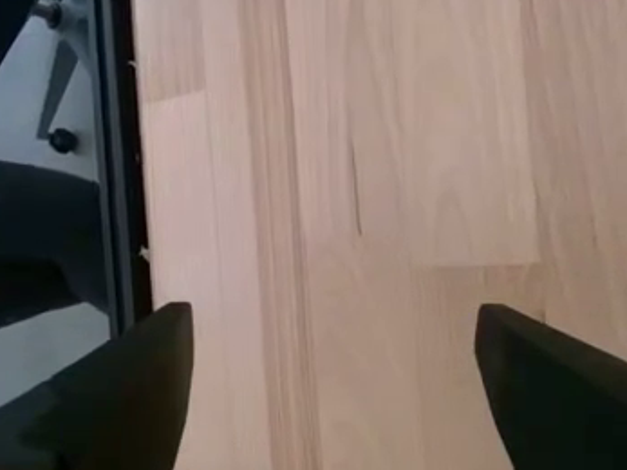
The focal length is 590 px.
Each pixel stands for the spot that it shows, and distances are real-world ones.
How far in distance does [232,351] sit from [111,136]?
12.8cm

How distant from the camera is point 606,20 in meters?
0.19

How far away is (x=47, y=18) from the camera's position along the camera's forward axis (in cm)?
129.1

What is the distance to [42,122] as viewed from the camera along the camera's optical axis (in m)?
1.37

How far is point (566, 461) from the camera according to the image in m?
0.08

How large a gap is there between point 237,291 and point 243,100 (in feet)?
0.28

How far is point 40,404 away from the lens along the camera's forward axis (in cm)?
6.5

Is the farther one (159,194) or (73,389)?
(159,194)

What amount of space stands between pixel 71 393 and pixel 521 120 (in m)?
0.18

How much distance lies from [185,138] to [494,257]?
154 mm

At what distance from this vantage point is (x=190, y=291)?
0.927 ft

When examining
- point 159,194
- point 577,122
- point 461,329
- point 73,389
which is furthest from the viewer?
point 159,194

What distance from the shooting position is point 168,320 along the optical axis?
0.299 ft

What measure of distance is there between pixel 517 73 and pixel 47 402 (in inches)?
7.29

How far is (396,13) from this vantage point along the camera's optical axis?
0.22 metres

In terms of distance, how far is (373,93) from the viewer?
0.23 meters

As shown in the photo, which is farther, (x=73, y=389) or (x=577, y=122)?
(x=577, y=122)

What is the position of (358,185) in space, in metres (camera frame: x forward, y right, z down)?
(0.235, 0.017, -0.020)

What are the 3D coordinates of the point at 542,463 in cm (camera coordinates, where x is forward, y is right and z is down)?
(8.8, 3.4, 3.4)

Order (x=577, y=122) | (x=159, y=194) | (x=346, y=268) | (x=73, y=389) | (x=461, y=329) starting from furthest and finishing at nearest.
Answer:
1. (x=159, y=194)
2. (x=346, y=268)
3. (x=461, y=329)
4. (x=577, y=122)
5. (x=73, y=389)

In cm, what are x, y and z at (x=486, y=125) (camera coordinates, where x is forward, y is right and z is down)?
(20.8, 6.0, -3.8)

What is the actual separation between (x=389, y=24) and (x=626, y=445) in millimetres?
187

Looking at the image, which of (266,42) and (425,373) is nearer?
(425,373)
